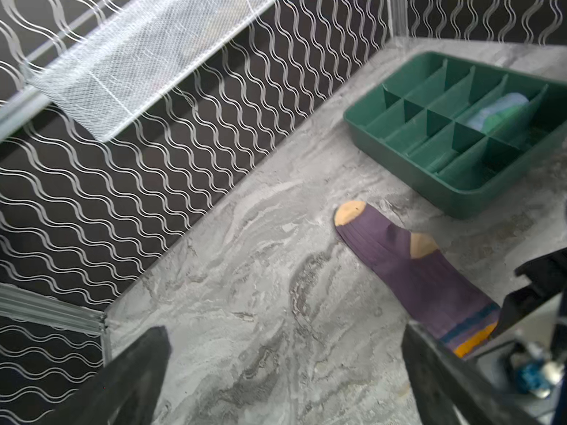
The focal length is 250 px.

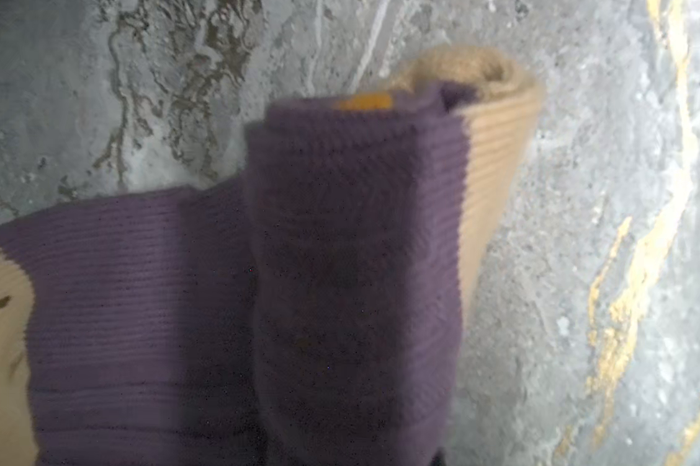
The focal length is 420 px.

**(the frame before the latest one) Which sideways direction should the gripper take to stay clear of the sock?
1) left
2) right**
1

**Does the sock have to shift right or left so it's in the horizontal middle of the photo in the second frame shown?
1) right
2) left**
1

